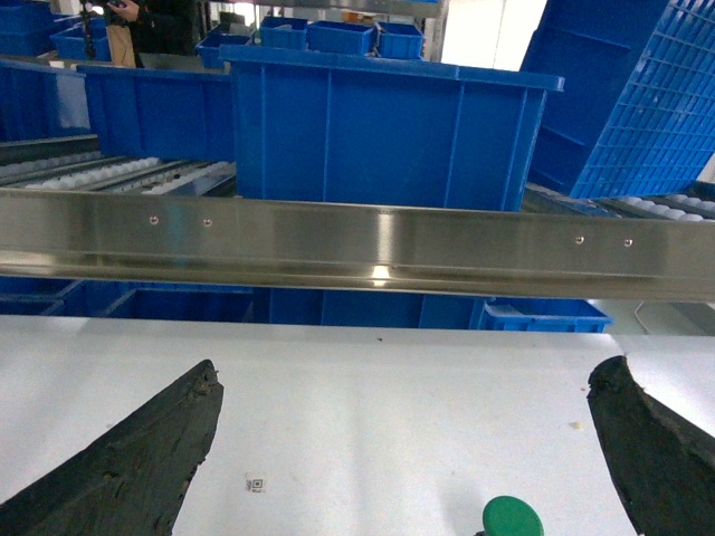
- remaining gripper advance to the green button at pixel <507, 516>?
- It's 10.1 cm.
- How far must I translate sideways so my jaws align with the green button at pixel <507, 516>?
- 8.7 cm right, approximately.
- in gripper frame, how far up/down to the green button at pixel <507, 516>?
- Move 22.2 cm down.
